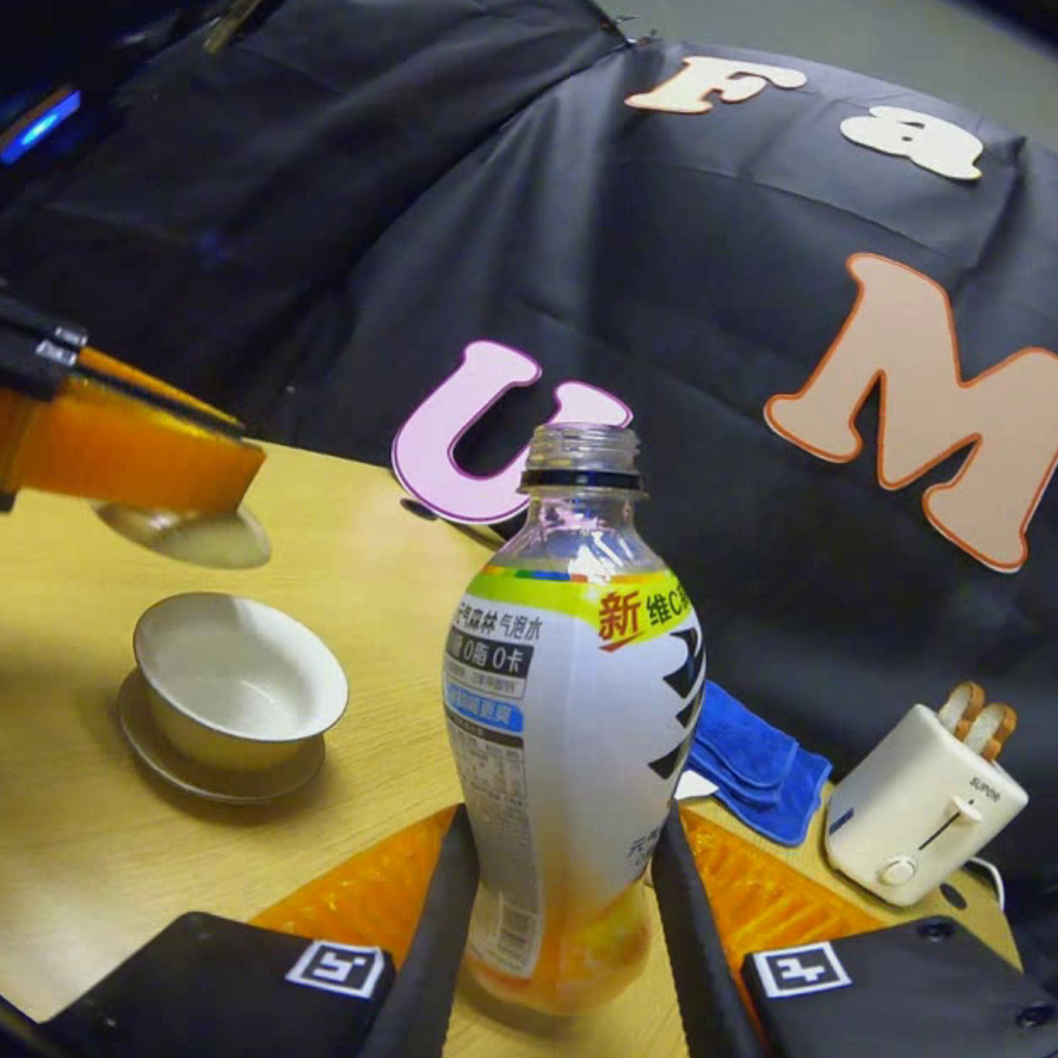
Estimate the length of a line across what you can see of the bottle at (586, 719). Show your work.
Actual size ≈ 5.0 cm
Opposite edges: (448, 719), (696, 719)
Size in the image = 696 - 448 = 248 px
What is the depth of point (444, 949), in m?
0.077
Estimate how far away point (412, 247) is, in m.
0.733
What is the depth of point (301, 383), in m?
0.820
